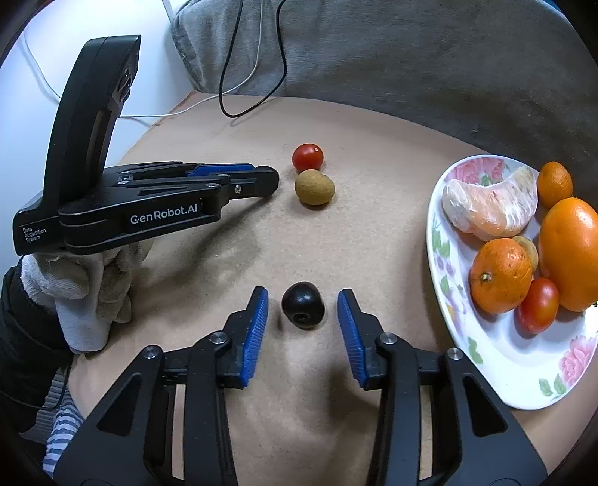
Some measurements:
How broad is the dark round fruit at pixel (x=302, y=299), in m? 0.020
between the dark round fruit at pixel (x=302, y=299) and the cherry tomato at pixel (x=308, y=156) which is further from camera cherry tomato
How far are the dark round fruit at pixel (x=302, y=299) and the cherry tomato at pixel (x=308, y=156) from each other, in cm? 11.0
